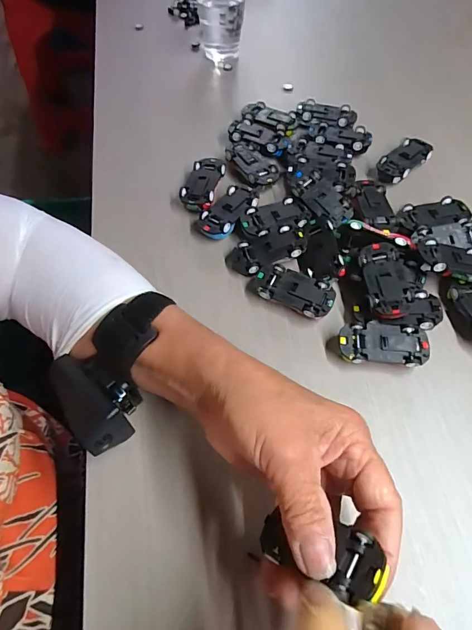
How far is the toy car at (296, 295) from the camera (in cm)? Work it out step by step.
Endpoints: (253, 276), (331, 310)
Actual size ≈ 7.0 cm
Size in the image = √((331 − 253)² + (310 − 276)²) = 85 px
Focal length ≈ 400 px
Distance from the camera = focal length × actual size ÷ size in the image = 400 × 7.0 ÷ 85 = 32.9 cm
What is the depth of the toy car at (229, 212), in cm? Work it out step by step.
Endpoints: (250, 189), (203, 236)
Actual size ≈ 6.1 cm
Size in the image = √((250 − 203)² + (236 − 189)²) = 66 px
Distance from the camera = focal length × actual size ÷ size in the image = 400 × 6.1 ÷ 66 = 37.0 cm
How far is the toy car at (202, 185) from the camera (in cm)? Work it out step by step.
Endpoints: (215, 157), (188, 211)
Actual size ≈ 5.8 cm
Size in the image = √((215 − 188)² + (211 − 157)²) = 60 px
Distance from the camera = focal length × actual size ÷ size in the image = 400 × 5.8 ÷ 60 = 38.7 cm
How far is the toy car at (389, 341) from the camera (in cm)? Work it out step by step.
Endpoints: (337, 340), (429, 346)
Actual size ≈ 7.0 cm
Size in the image = √((429 − 337)² + (346 − 340)²) = 92 px
Distance from the camera = focal length × actual size ÷ size in the image = 400 × 7.0 ÷ 92 = 30.4 cm
